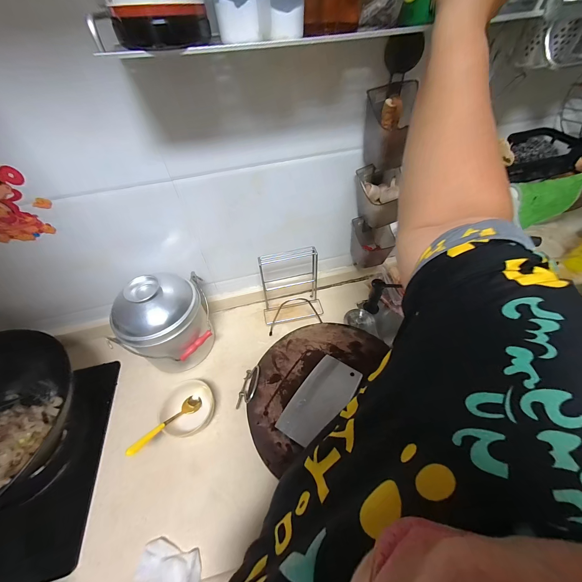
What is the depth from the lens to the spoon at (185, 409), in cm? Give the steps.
Opposite edges: (125, 451), (200, 399)
Actual size across the view ≈ 19.2 cm
Size in pixels = √((200 - 125)² + (451 - 399)²) = 91 px
Focal length ≈ 260 px
Depth = focal length × actual size / size in pixels = 260 × 19.2 / 91 = 54.9 cm
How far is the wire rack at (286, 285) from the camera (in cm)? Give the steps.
Opposite edges: (262, 255), (271, 335)
Actual size across the view ≈ 21.9 cm
Size in pixels = √((271 - 262)² + (335 - 255)²) = 81 px
Depth = focal length × actual size / size in pixels = 260 × 21.9 / 81 = 70.3 cm
